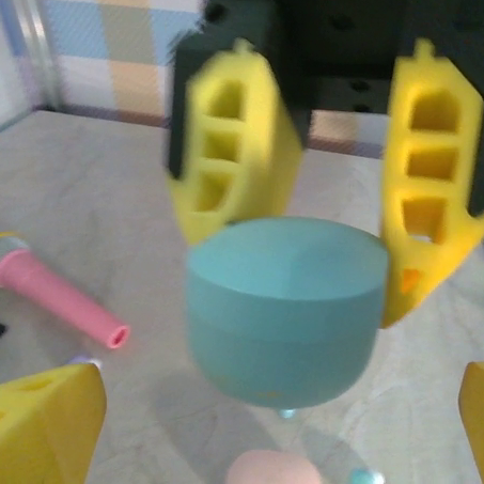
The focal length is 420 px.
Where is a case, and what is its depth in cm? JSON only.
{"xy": [287, 313], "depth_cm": 6.5}
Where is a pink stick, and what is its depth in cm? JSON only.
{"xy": [49, 292], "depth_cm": 35.7}
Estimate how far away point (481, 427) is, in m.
0.083
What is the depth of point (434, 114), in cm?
9.8
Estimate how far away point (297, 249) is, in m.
0.085
